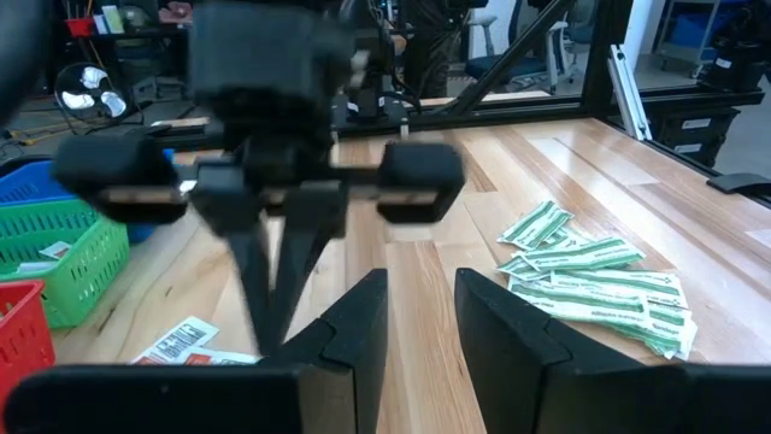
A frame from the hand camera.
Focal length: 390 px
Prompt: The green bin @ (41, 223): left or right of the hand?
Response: Left

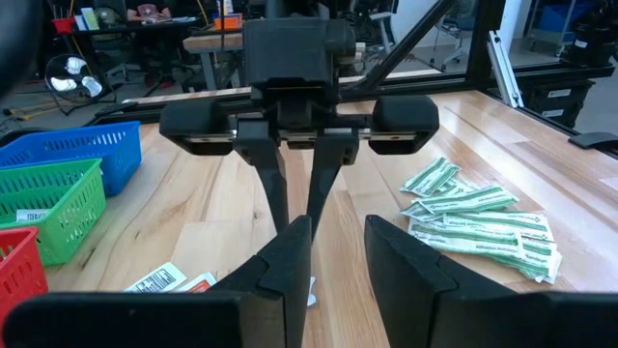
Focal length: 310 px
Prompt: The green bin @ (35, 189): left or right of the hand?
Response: Left

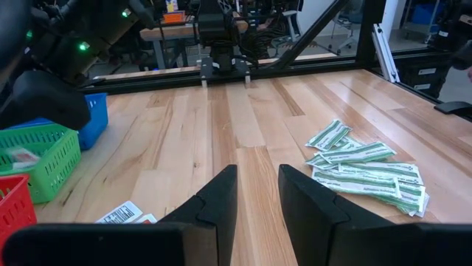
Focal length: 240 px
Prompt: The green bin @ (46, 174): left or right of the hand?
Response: Left

